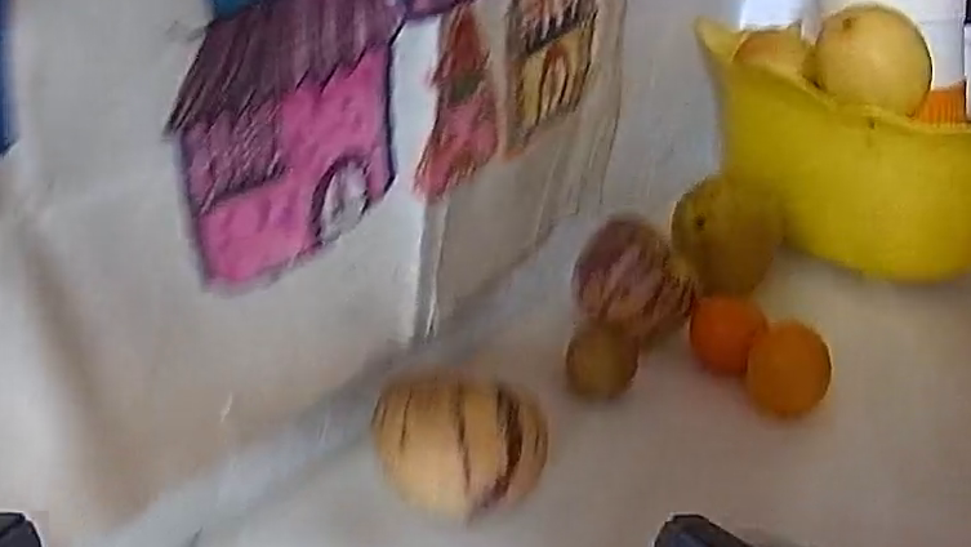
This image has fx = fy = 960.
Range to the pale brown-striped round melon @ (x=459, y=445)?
254mm

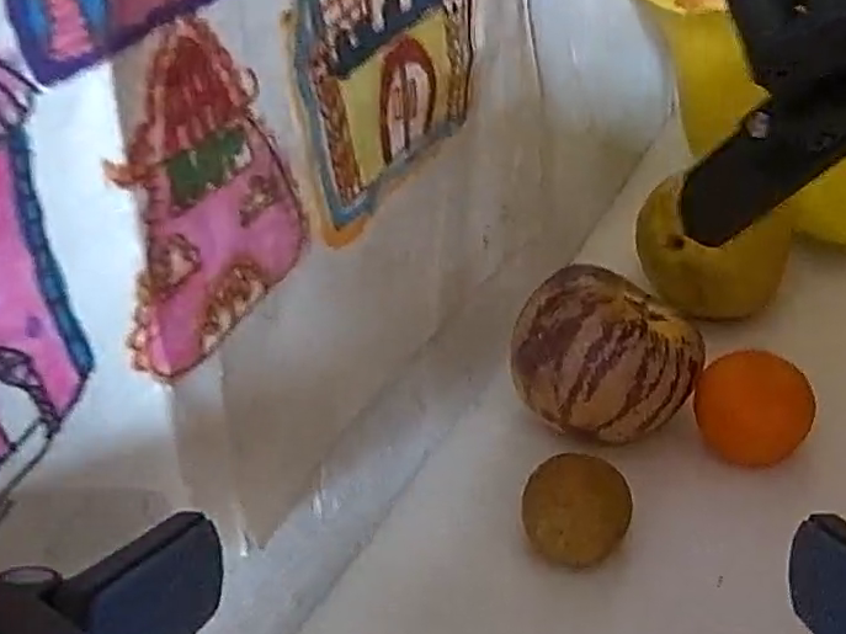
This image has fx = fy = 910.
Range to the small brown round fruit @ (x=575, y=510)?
208mm

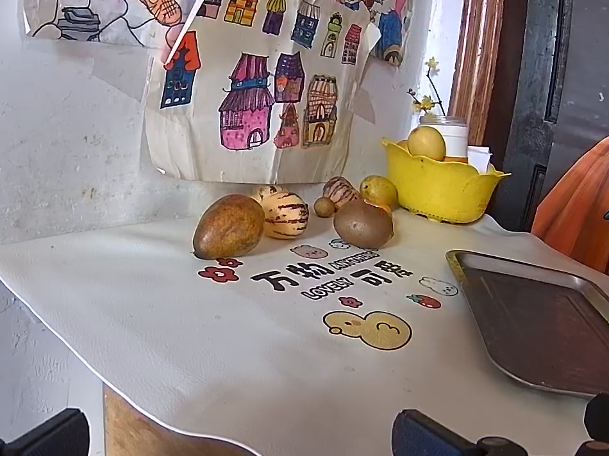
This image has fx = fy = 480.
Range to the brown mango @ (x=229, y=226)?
388mm

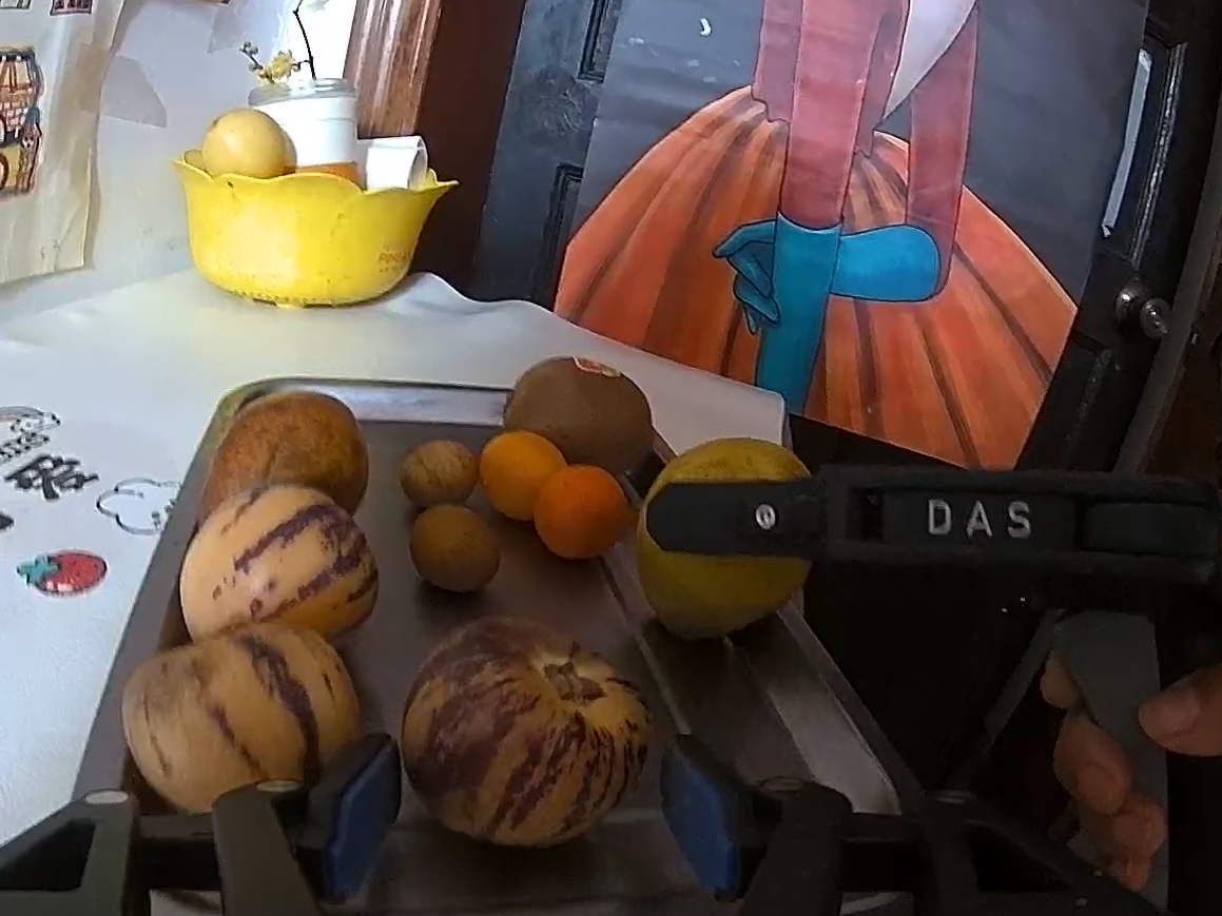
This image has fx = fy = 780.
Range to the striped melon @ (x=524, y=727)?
131mm

